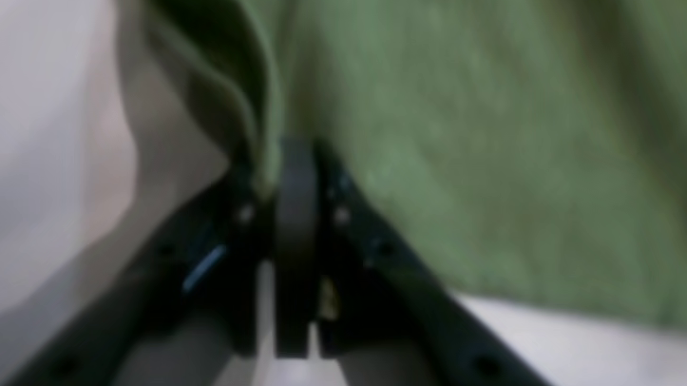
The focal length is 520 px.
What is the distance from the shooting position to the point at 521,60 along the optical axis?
148 mm

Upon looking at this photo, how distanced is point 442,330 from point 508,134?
90 mm

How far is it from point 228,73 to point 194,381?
0.066m

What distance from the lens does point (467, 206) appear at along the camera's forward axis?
0.462 ft

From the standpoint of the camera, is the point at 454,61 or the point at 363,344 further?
the point at 454,61

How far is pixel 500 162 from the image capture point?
5.70 inches

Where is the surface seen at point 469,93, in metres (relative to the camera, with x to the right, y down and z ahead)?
(0.033, -0.026, 0.143)

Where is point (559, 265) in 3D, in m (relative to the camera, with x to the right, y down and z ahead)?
(0.058, 0.020, 0.149)

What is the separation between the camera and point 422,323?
0.227ft

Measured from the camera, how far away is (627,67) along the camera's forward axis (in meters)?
0.158

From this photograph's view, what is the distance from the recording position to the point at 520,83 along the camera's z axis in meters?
0.148

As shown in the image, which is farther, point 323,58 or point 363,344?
point 323,58

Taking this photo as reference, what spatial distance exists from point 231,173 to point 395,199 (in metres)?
0.047

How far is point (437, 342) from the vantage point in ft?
0.217

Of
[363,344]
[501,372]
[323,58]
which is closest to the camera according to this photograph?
[501,372]

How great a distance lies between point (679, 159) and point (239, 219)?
0.136 meters

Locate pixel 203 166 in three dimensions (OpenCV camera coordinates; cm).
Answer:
(-3.3, -0.6, 11.9)

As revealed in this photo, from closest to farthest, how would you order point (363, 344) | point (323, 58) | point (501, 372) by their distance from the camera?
1. point (501, 372)
2. point (363, 344)
3. point (323, 58)

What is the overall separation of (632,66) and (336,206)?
0.362 feet

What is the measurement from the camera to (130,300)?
0.069m

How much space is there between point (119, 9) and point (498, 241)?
111 mm

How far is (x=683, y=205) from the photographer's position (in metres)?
0.163
